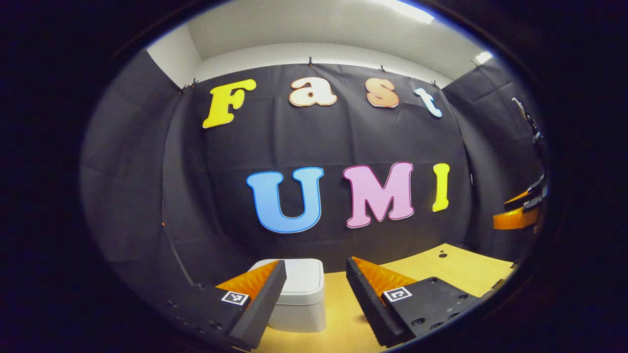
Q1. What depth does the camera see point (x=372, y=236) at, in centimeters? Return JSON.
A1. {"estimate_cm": 69.1}

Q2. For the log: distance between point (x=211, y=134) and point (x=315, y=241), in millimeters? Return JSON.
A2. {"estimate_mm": 808}

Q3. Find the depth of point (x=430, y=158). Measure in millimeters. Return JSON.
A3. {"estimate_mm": 659}

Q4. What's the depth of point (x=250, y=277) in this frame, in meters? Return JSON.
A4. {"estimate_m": 0.092}

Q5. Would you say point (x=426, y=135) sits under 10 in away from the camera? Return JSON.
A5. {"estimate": false}

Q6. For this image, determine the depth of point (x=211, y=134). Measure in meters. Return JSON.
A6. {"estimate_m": 0.647}

